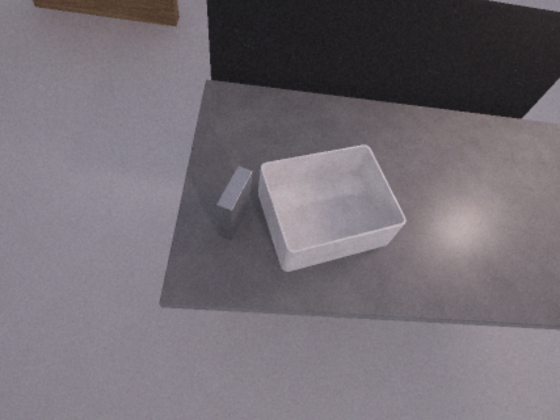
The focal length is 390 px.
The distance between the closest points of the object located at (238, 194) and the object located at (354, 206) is 1.0 in.
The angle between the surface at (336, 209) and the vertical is 90°.
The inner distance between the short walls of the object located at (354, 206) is 9.4 in.
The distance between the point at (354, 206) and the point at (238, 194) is 11.6 in.
